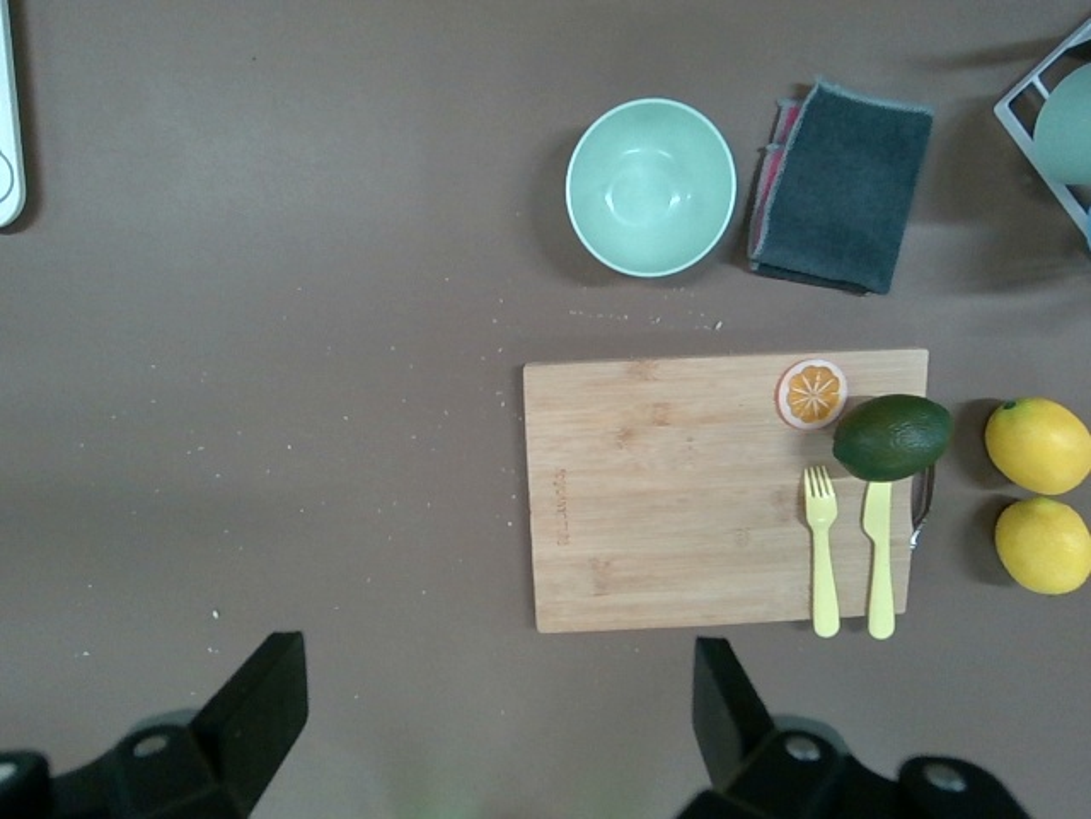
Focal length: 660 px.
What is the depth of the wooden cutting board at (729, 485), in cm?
58.5
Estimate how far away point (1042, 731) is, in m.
0.622
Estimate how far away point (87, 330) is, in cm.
53.1
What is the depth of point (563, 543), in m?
0.561
